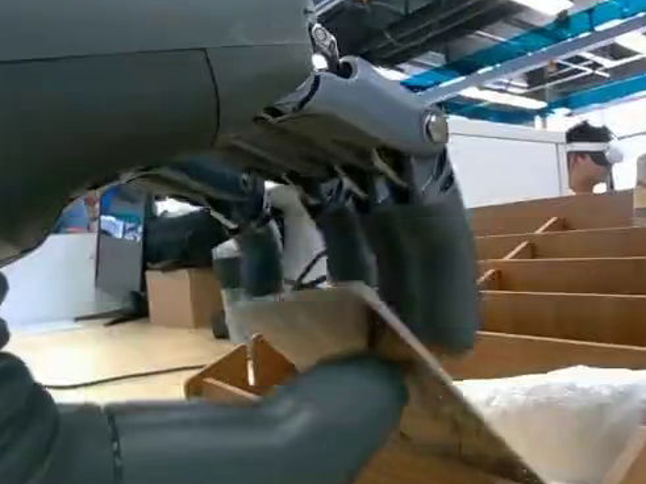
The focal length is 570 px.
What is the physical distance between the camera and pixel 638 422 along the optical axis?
0.374 ft

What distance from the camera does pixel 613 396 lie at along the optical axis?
4.75 inches

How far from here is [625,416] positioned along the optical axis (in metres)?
0.116

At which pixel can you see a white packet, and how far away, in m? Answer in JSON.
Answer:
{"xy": [567, 416], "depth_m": 0.126}

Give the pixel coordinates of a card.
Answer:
(411, 379)

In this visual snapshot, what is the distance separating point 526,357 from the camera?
167 millimetres

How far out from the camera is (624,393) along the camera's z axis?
0.392ft

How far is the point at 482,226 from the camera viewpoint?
0.287m

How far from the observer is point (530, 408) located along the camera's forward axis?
0.442 feet
